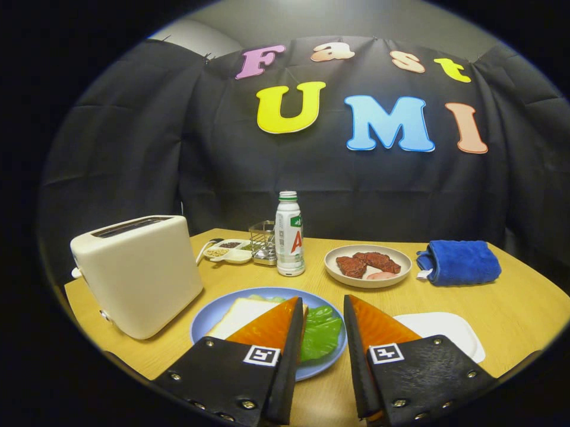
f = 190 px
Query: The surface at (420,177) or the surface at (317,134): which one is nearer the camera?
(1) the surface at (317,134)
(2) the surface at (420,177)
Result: (2)
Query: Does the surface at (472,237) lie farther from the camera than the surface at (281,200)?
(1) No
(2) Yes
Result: (2)
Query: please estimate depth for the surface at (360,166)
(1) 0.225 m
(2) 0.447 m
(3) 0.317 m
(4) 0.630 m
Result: (4)
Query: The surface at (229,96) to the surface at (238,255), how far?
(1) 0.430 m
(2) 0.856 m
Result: (2)
